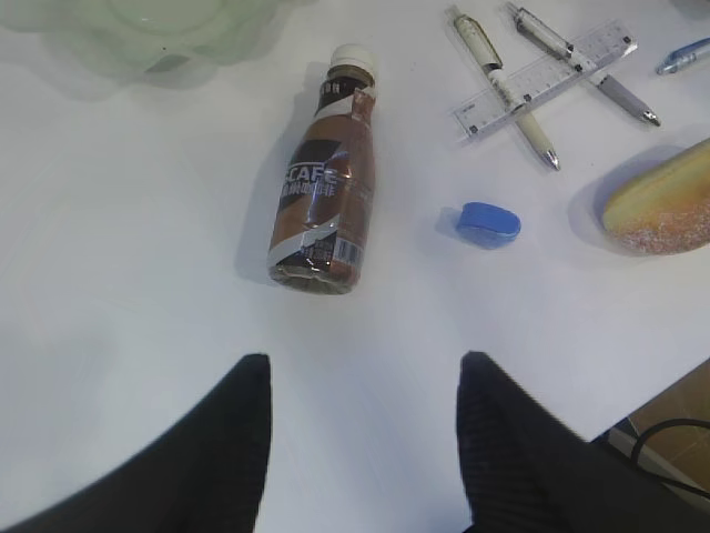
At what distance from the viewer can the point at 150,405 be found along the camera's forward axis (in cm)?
34.2

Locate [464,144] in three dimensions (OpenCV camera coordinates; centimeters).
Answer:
(8.0, -7.7, 40.6)

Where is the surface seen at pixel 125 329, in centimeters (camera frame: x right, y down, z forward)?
(-14.6, 5.1, 35.0)

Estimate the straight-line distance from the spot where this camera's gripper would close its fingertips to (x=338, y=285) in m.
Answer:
0.208

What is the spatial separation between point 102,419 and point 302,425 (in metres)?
0.122

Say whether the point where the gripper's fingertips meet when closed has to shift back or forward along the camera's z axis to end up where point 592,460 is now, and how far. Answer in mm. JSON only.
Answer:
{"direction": "back", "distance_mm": 43}

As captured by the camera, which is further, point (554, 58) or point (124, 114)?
point (554, 58)

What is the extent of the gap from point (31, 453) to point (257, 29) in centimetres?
31.8

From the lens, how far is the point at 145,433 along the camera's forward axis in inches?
13.30

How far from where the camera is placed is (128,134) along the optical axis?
0.378 metres

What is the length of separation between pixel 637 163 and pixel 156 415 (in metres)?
0.385

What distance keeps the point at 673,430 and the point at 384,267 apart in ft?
3.316

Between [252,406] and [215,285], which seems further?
[215,285]

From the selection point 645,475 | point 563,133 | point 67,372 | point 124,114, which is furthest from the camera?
point 645,475

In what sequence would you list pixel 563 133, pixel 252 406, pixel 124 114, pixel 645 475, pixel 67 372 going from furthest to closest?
1. pixel 645 475
2. pixel 563 133
3. pixel 124 114
4. pixel 67 372
5. pixel 252 406

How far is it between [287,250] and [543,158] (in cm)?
21.0

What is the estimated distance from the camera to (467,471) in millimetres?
112

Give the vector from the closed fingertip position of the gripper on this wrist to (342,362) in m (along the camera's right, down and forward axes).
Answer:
(-0.011, 0.044, 0.241)

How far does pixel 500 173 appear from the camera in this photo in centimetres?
40.4

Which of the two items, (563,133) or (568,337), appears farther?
(563,133)

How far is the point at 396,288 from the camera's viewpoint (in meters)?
0.377

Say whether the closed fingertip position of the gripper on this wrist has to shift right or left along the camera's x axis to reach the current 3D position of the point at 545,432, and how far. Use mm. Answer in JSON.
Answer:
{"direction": "right", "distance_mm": 27}

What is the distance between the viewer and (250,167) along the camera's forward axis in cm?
38.3

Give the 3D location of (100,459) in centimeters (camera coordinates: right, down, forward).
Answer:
(-15.4, 12.7, 33.2)

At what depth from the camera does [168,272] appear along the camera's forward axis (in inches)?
14.20

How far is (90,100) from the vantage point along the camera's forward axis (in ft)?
1.247

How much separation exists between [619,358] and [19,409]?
0.391m
